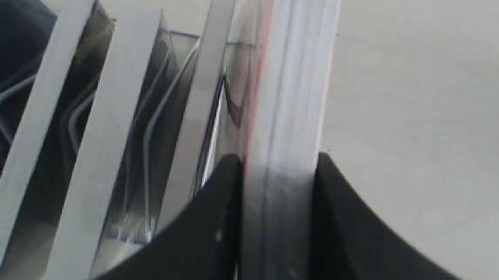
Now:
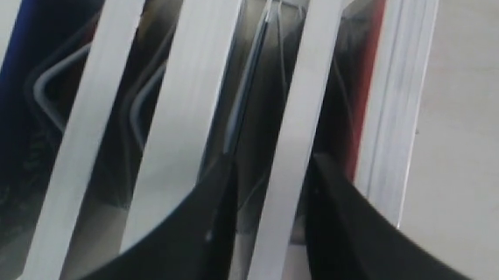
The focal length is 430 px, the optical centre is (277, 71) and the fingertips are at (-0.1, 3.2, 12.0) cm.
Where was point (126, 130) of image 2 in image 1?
[65, 139]
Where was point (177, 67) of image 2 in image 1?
[104, 87]
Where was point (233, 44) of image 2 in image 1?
[154, 73]
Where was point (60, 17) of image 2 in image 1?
[13, 51]
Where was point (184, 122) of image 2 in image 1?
[108, 129]
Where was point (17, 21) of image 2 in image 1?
out of view
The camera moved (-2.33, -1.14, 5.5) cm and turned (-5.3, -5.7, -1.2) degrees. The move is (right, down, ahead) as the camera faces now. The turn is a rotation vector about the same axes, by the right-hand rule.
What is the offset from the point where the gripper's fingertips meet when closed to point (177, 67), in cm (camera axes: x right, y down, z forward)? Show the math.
Same point in image 1: (104, 87)
Lens distortion: small
Corrected for the turn = (104, 87) rotated by (5.3, 5.7, 1.2) degrees = (152, 44)
Shift in x = 152 - 177 = -25 px
Pixels from centre = 152 - 277 = -125 px
Depth = (focal length * move right - pixels from centre * move ahead) / shift = (430 * (-2.33) - (-125) * 5.5) / (-25) = (-1001.9 - (-687.5)) / (-25) = -314.4 / (-25) = 12.6 cm
Right of the camera = (x - centre x) * depth / focal length = (177 - 277) * 12.6 / 430 = -2.9 cm
Down from the camera = (y - centre y) * depth / focal length = (67 - 71) * 12.6 / 430 = -0.1 cm
From the fingertips = (right, down, depth) - fingertips = (-2.9, -0.1, 12.6) - (-0.1, 3.2, 12.0) = (-2.8, -3.3, 0.6) cm
If I closed now, would that point be between the fingertips? no
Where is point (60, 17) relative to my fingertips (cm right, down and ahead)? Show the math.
Same point in image 1: (13, 51)
Lens distortion: small
Corrected for the turn = (13, 51) rotated by (5.3, 5.7, 1.2) degrees = (68, 8)
Shift in y = 8 - 17 = -9 px, too small to triangulate
Depth by eye: about 16.8 cm
Right of the camera = (x - centre x) * depth / focal length = (60 - 277) * 16.8 / 430 = -8.5 cm
Down from the camera = (y - centre y) * depth / focal length = (17 - 71) * 16.8 / 430 = -2.1 cm
From the fingertips = (right, down, depth) - fingertips = (-8.5, -2.1, 16.8) - (-0.1, 3.2, 12.0) = (-8.4, -5.3, 4.8) cm
If I closed now, would that point be between the fingertips? no
